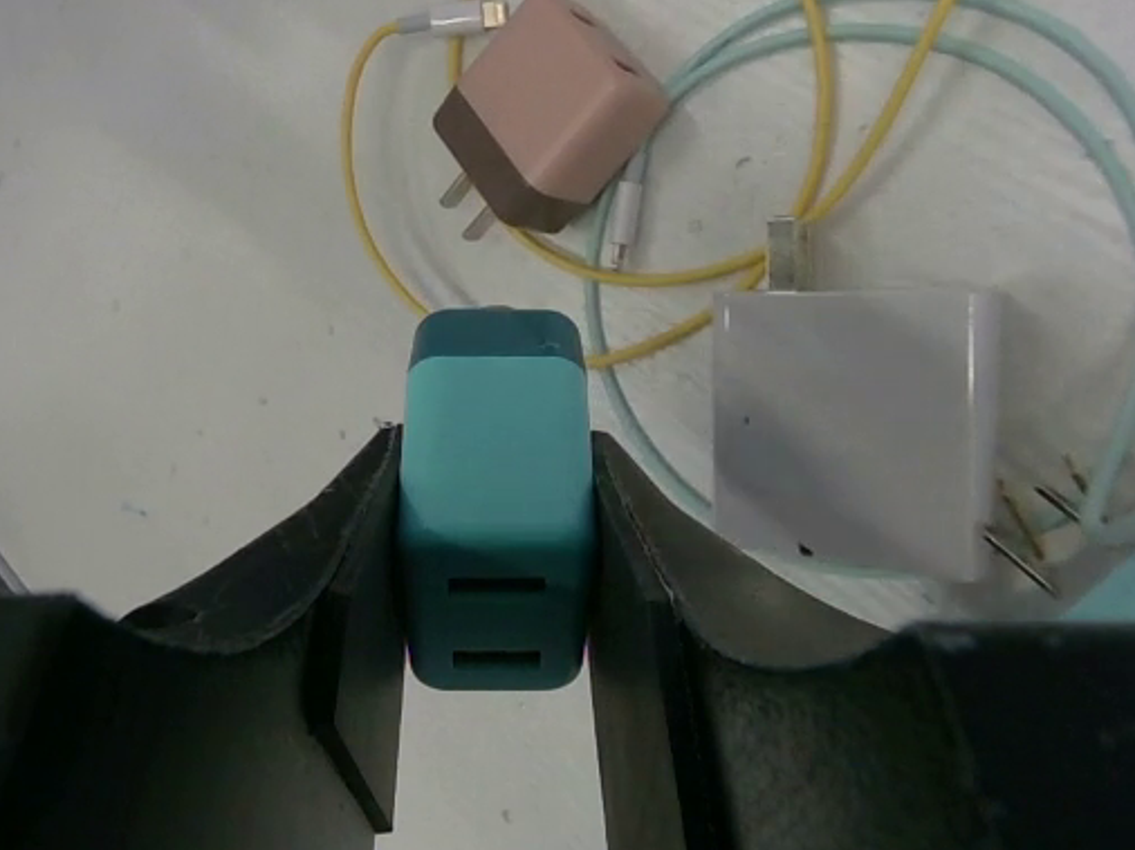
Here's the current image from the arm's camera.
Which side edge of the image is the white charger at (860, 425) not nearer to than the dark teal USB charger plug, right or left?

Left.

If the pink charger at (546, 133) and the dark teal USB charger plug swapped places, would the pink charger at (546, 133) look smaller to the camera afterward?

No.

The arm sets a ruler down so it separates the pink charger at (546, 133) from the white charger at (860, 425). Which side of the ruler is the pink charger at (546, 133) on in the image, right or left?

Left.

For a loop over y counting down from height-1 in top-left-origin pixel coordinates, which is reached first, the white charger at (860, 425) or the pink charger at (546, 133)?

The white charger.

